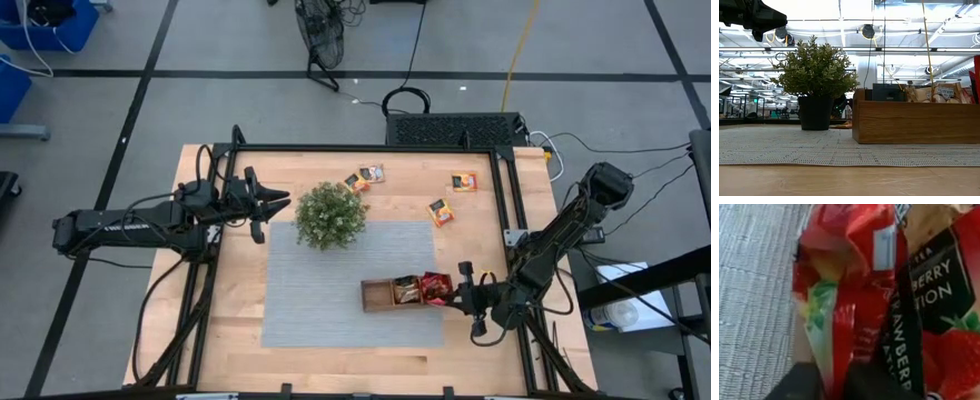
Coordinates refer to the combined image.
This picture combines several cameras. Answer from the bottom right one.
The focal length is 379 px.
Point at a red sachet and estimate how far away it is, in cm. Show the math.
Location: (845, 246)
Edges: (797, 247), (894, 275)
Size in the image = sqrt((894 - 797)^2 + (275 - 247)^2) = 101 px
Physical size ≈ 2.8 cm
Distance from the camera = focal length * physical size / size in the image = 379 * 2.8 / 101 = 10.5 cm
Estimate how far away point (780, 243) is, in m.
0.215
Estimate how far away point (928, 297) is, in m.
0.123
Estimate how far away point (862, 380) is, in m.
0.088
